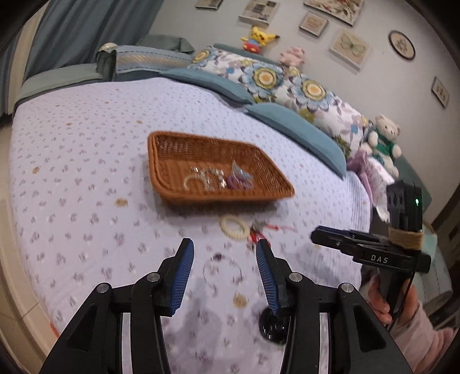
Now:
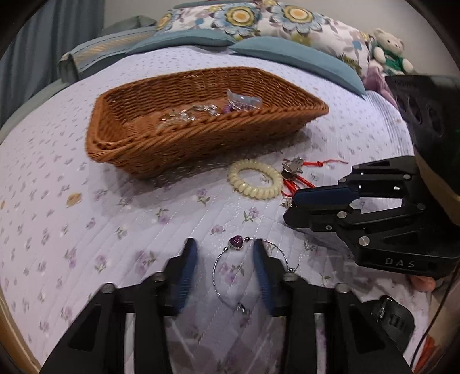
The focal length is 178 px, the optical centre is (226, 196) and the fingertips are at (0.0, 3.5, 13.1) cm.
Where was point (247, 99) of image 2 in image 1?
[244, 175]
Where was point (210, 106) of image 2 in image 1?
[219, 171]
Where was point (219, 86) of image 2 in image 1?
[228, 154]
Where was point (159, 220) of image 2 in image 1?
[180, 235]
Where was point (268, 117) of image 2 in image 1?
[252, 197]
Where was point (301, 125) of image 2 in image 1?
[272, 201]
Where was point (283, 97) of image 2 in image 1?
[269, 177]
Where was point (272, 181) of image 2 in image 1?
[243, 231]
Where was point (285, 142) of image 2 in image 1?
[259, 208]
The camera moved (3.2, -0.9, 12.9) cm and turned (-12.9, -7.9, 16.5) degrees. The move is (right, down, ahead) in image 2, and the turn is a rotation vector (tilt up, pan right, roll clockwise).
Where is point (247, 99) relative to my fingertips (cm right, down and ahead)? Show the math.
Same point in image 1: (244, 175)
Lens distortion: too large to triangulate
Depth by eye ≈ 22.5 cm
Right of the camera ≈ 2.9 cm
Down from the camera ≈ -13.7 cm
Offset = (right, down, depth) - fingertips = (2.9, -13.7, 22.5) - (0.0, 3.5, 13.1) = (2.9, -17.2, 9.4) cm
Is that point where the fingertips would close? no
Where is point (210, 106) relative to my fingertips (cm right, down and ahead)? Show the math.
Same point in image 1: (219, 171)
Lens distortion: too large to triangulate
Depth by eye ≈ 22.4 cm
Right of the camera ≈ -2.2 cm
Down from the camera ≈ -12.6 cm
Offset = (right, down, depth) - fingertips = (-2.2, -12.6, 22.4) - (0.0, 3.5, 13.1) = (-2.2, -16.1, 9.3) cm
Is that point where the fingertips would close? no
